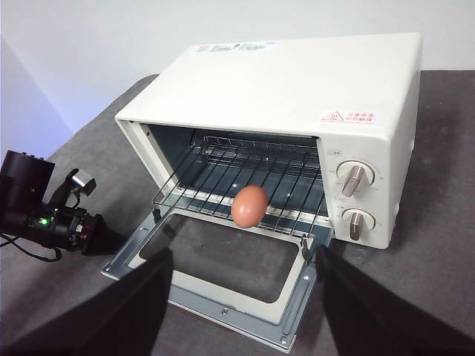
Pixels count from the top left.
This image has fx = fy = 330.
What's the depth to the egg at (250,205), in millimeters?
about 419 millimeters
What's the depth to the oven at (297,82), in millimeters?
about 396 millimeters
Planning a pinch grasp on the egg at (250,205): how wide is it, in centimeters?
about 4.4 centimeters
